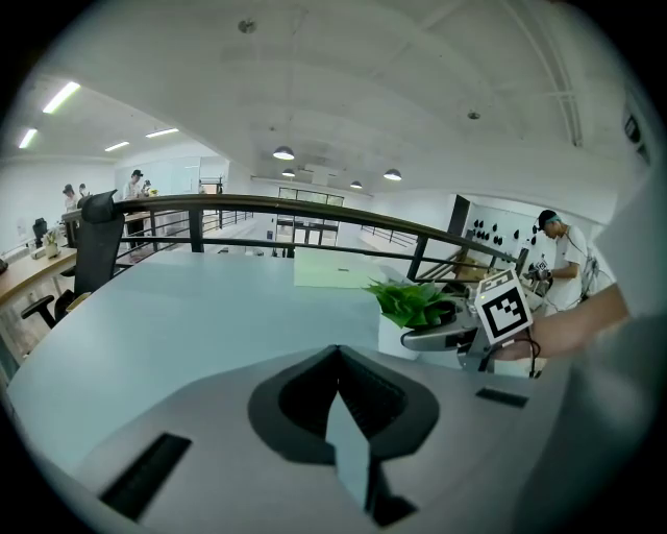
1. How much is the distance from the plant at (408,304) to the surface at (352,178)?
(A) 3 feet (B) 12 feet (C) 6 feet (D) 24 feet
D
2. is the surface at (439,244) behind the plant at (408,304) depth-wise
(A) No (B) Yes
B
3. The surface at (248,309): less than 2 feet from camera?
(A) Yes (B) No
A
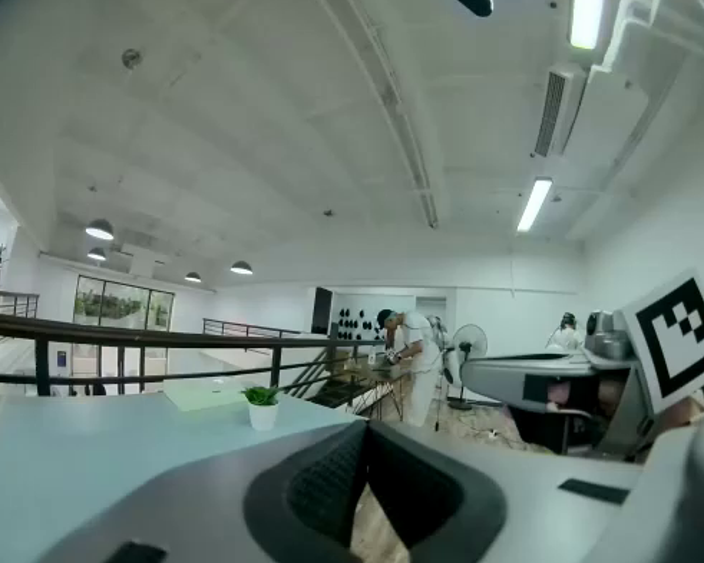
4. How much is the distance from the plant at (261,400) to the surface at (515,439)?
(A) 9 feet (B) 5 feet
A
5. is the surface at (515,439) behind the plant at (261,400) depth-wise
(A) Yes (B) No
A
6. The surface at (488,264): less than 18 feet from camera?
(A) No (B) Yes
B
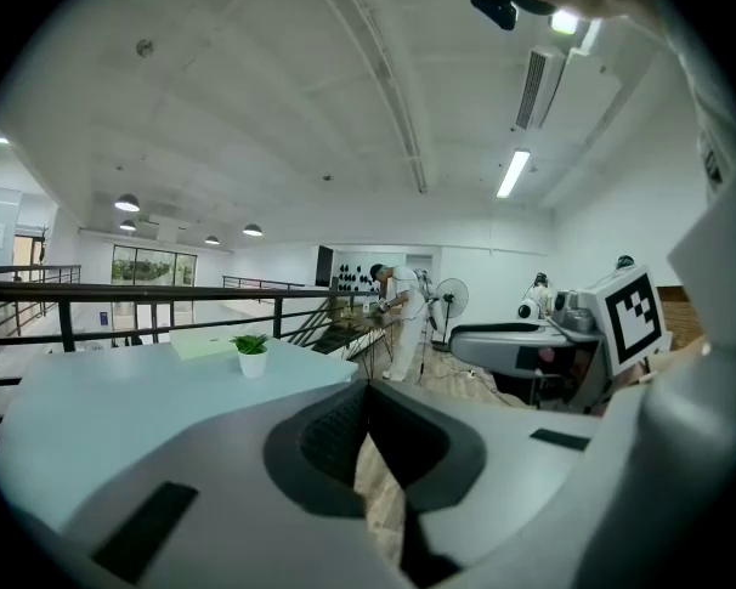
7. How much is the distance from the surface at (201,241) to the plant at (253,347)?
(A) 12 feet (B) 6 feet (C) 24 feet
C
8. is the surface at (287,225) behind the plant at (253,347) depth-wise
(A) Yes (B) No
A
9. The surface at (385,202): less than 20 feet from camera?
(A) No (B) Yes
B
